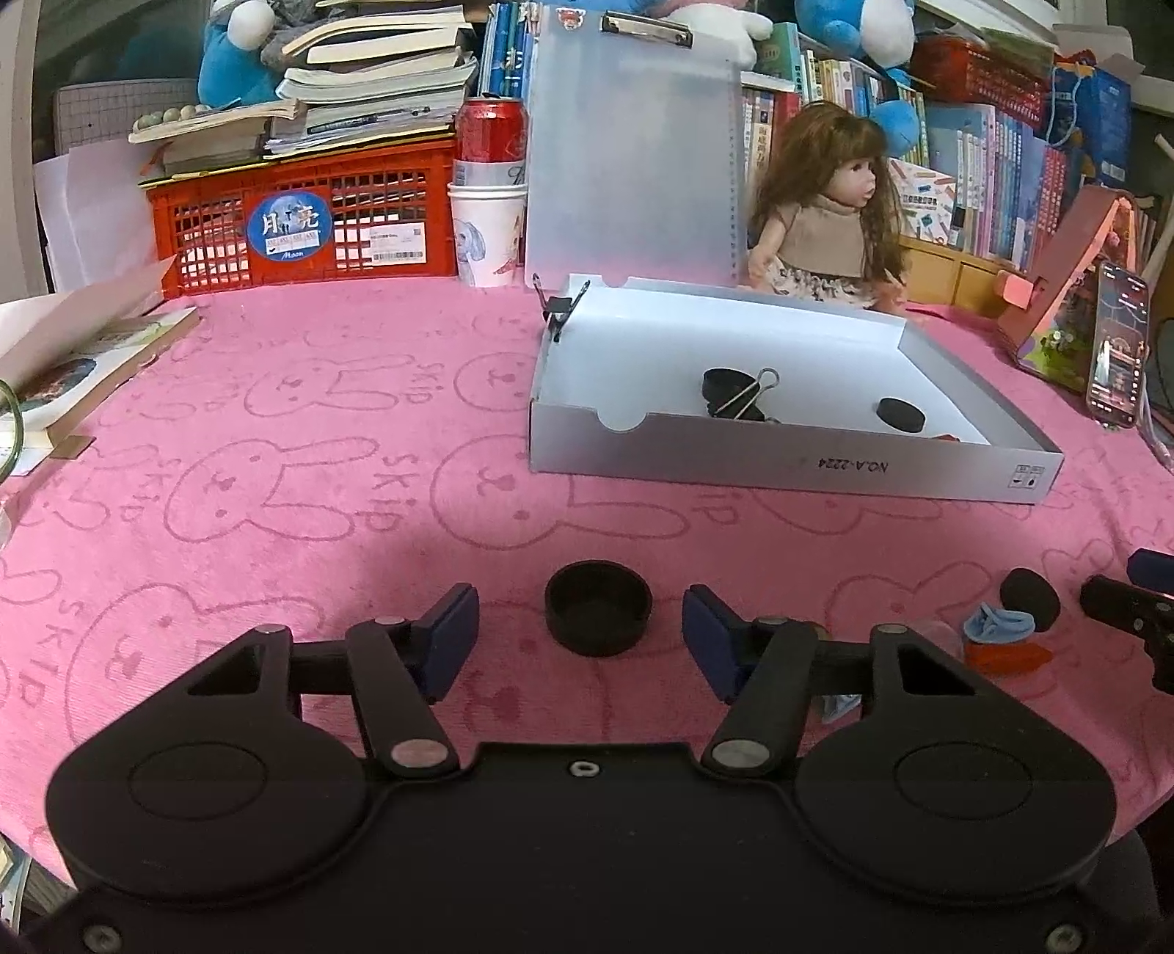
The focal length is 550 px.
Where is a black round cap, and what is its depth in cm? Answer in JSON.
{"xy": [599, 607], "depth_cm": 17.0}
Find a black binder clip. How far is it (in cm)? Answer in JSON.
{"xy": [737, 394], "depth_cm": 29.0}
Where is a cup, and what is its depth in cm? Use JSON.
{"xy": [487, 191], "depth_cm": 43.7}
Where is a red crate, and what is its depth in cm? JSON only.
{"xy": [301, 213], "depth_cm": 48.1}
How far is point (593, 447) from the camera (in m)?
0.23
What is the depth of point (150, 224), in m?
0.44
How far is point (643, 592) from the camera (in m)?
0.17
